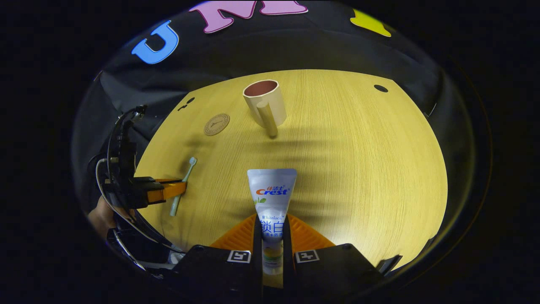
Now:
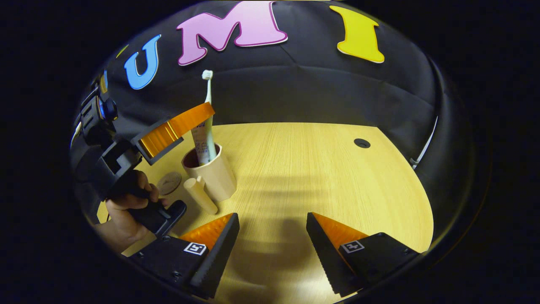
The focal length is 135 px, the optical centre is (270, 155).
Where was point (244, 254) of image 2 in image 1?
[305, 163]
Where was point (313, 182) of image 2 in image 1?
[346, 111]
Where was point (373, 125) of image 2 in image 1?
[389, 78]
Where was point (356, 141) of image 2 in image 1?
[376, 86]
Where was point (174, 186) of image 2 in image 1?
[224, 125]
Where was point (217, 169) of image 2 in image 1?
[277, 96]
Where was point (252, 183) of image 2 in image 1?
[298, 112]
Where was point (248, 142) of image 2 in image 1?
[284, 85]
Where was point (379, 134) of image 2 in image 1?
[395, 85]
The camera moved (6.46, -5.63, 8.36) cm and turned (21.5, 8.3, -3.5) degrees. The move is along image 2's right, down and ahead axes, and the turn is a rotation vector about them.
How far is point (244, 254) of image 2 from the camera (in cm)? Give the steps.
Match in image 1: (305, 163)
Lens distortion: too large to triangulate
Depth by eye ~ 14.9 cm
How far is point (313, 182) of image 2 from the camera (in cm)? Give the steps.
Match in image 1: (346, 111)
Lens distortion: too large to triangulate
Depth by eye ~ 25.5 cm
